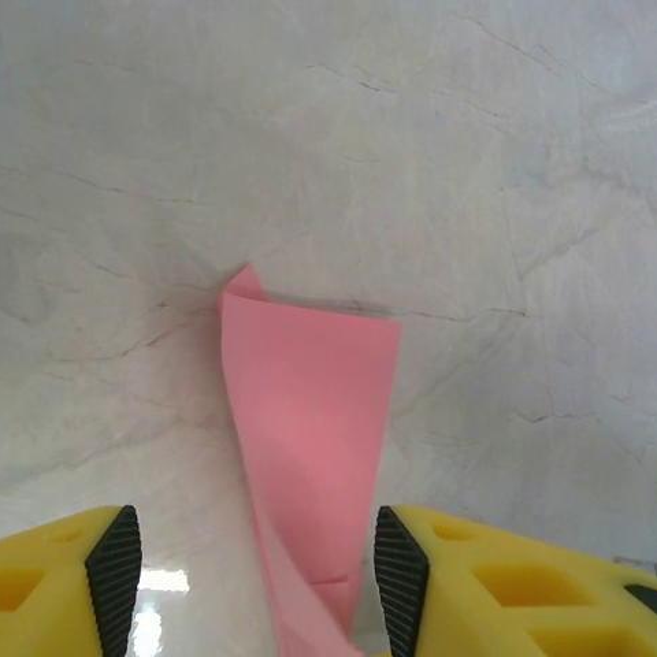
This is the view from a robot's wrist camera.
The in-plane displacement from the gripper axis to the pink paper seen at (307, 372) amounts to 1.9 centimeters right and 2.5 centimeters down.
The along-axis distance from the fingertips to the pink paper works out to 9.7 centimeters.
